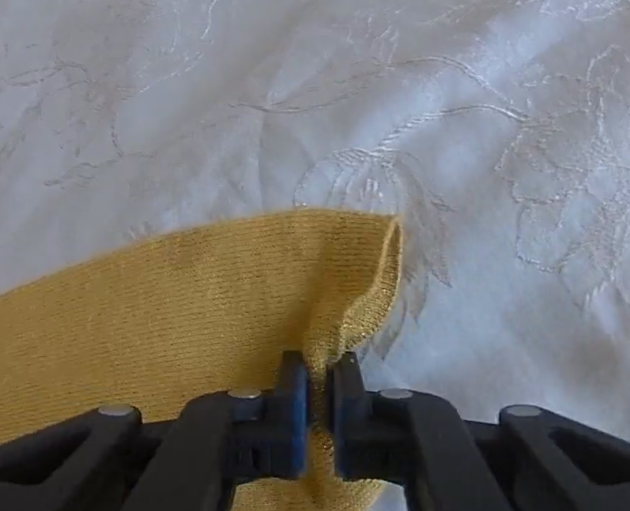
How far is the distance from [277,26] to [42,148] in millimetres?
136

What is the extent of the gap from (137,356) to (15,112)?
0.22 m

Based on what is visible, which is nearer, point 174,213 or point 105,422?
point 105,422

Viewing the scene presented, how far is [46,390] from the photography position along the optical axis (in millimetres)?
157

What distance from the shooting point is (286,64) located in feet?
0.87

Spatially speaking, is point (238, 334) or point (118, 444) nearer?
point (118, 444)

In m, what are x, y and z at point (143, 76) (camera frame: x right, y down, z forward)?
(-0.088, -0.091, 0.284)

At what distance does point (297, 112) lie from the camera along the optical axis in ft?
0.81

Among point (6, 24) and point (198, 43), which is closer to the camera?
point (198, 43)

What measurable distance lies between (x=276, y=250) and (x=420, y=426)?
2.98 inches

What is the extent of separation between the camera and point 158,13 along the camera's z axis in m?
0.30

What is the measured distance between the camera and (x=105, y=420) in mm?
88

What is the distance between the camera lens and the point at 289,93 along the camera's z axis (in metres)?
0.26

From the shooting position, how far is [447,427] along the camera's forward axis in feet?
0.29

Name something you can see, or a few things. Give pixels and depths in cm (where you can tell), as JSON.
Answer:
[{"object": "embroidered white bedspread", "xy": [390, 28], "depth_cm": 25.9}, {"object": "cuff", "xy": [375, 283]}, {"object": "sweater sleeve", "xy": [232, 298], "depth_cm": 15.4}]

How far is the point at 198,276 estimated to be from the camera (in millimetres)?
157

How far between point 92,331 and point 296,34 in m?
0.18

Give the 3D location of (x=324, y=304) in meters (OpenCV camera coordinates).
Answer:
(0.002, 0.013, 0.152)
